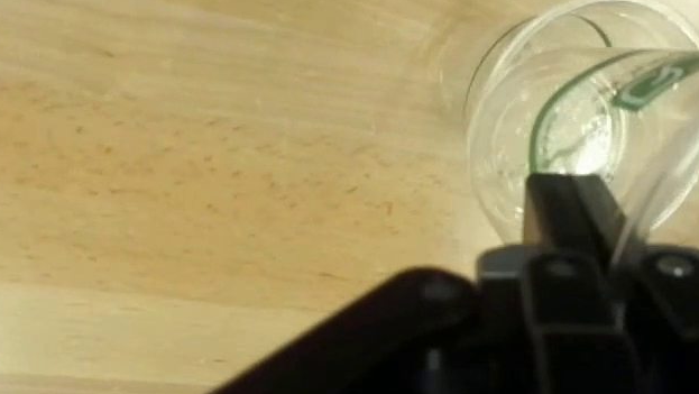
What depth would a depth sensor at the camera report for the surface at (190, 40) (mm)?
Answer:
The camera is 377 mm from the surface at (190, 40).
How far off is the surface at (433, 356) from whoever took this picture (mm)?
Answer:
The depth is 112 mm.
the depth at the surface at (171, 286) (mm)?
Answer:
401 mm.
